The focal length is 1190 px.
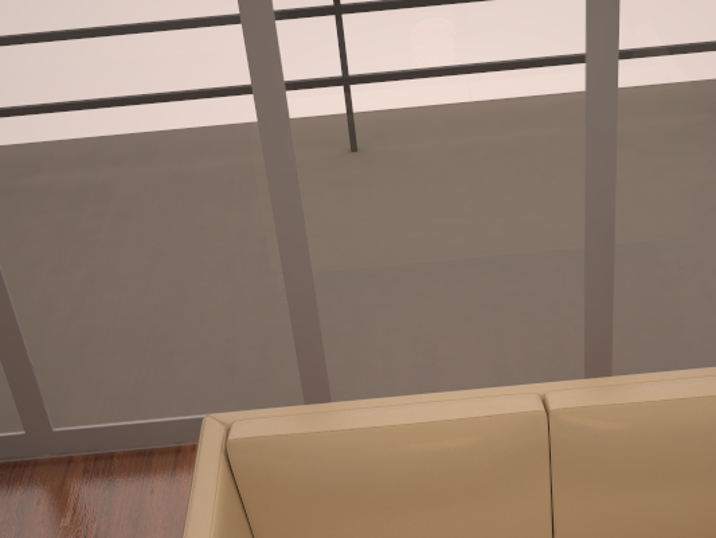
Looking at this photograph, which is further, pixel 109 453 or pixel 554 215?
pixel 109 453

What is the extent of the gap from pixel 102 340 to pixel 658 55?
206cm

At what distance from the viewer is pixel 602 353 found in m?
4.20

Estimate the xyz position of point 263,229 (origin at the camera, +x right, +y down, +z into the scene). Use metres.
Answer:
(-0.31, -0.12, 3.99)

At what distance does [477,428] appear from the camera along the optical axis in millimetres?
2891

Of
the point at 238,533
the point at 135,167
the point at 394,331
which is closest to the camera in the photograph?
the point at 238,533

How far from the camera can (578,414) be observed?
9.47ft

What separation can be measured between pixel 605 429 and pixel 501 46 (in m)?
1.35

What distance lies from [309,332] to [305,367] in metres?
0.14

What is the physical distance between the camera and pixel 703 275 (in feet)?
13.3

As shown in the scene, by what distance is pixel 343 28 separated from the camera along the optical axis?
3.69 metres

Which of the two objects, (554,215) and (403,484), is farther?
(554,215)

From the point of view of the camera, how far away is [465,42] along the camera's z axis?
3.71 meters

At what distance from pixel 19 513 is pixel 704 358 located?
249 cm

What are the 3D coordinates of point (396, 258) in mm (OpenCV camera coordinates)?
(132, -31, 4037)

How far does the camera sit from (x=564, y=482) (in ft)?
9.63

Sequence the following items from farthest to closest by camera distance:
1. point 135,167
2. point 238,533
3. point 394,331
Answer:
point 394,331, point 135,167, point 238,533

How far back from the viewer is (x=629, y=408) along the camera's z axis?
9.44 feet

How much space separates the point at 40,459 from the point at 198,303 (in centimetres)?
91

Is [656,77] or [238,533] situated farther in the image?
[656,77]

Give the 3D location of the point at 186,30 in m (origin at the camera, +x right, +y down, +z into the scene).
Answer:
(-0.50, -0.69, 3.69)

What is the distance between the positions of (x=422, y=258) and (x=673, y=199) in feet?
2.79

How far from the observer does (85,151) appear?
12.7 ft
